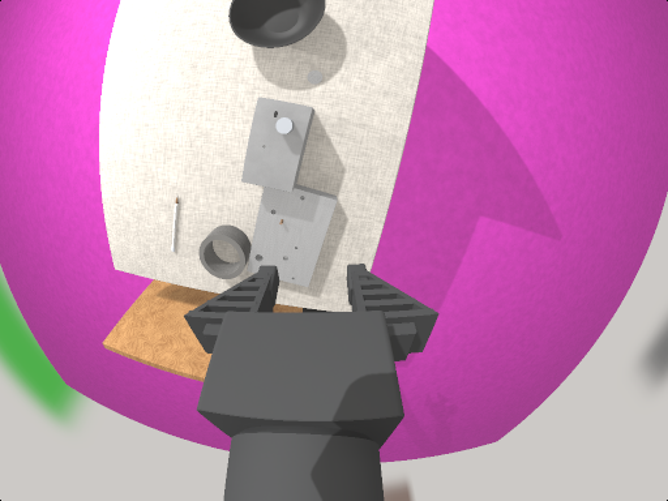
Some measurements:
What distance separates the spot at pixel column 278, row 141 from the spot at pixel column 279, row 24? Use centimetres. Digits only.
22.9

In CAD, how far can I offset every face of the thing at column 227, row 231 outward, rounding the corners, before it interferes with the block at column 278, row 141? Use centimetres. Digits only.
11.6

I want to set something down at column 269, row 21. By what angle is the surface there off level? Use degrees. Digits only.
1

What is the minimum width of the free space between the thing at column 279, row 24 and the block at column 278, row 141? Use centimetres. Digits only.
8.4

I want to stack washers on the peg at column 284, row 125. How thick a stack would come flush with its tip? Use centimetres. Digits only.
2.3

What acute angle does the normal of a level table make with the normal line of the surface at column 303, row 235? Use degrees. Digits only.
0

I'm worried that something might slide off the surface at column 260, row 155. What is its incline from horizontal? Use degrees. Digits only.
0

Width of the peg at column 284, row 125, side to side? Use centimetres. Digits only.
2.3

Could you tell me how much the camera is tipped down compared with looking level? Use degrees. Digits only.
63

